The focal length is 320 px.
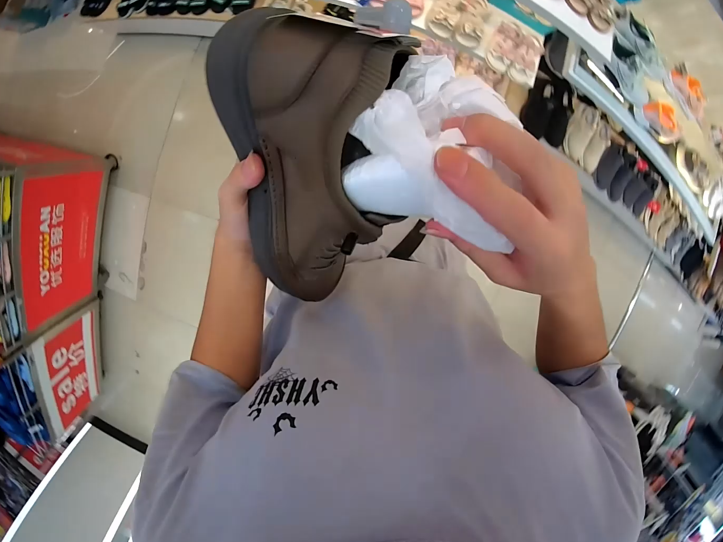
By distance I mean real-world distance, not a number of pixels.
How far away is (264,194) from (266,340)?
241mm

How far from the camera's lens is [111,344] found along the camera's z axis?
5.034ft

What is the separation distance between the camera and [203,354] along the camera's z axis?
1.043ft

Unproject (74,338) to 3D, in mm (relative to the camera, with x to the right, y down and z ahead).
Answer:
(-1492, 353, 1158)

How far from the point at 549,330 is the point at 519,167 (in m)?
0.205

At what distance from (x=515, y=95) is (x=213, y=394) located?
1.250 m

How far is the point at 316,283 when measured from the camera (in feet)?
0.990

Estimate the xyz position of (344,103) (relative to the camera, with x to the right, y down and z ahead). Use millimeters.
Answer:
(-6, -80, 139)

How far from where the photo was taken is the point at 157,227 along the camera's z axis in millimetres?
1402

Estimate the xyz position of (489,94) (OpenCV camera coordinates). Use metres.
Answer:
(0.066, -0.087, 0.135)

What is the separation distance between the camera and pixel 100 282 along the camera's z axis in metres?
1.362

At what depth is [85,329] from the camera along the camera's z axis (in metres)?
1.277

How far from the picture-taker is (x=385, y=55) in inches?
4.99

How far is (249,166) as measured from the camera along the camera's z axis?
19.4 cm

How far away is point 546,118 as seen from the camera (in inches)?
36.94
